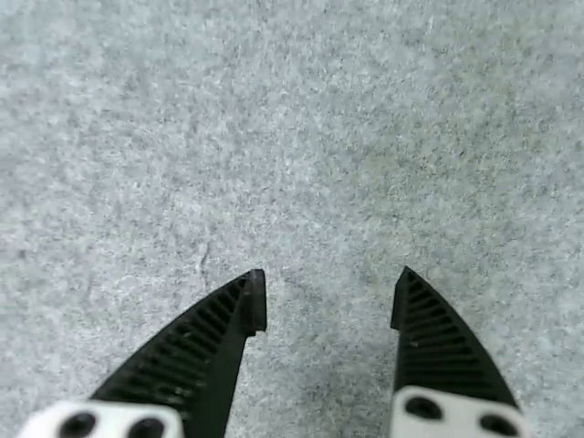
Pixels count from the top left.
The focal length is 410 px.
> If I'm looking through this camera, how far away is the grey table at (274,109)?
17.2 cm
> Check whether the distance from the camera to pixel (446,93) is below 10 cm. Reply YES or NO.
NO
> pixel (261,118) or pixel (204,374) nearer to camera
pixel (204,374)
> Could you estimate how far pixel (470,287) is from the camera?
19.6 cm
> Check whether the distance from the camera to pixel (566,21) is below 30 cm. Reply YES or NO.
YES
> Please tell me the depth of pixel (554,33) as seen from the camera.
17.3 cm
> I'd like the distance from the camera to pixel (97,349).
19.0 cm
